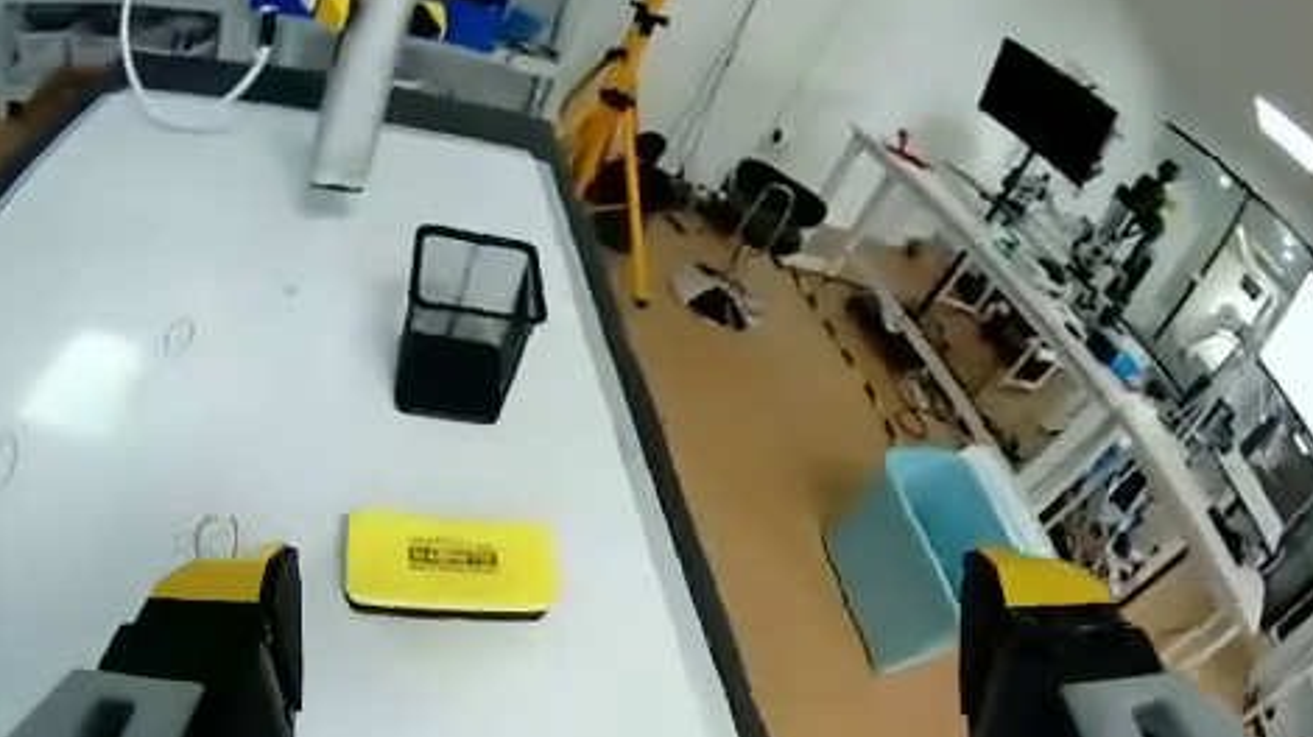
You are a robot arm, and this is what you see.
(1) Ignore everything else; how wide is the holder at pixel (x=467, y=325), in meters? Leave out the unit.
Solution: 0.071
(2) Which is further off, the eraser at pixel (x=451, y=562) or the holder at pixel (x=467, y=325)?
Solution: holder
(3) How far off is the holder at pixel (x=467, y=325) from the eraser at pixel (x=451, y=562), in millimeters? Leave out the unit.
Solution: 128
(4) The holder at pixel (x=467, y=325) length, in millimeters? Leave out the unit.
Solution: 119
